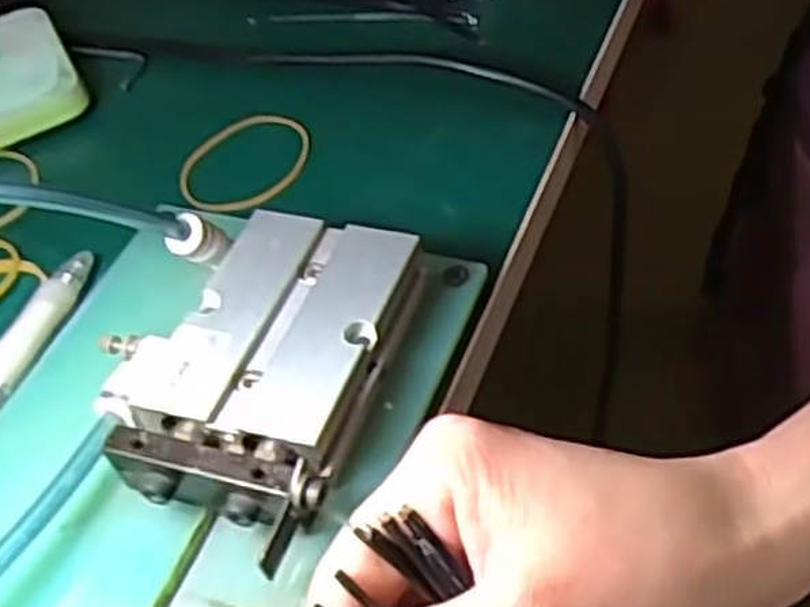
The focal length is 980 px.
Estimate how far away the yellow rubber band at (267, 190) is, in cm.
35.9
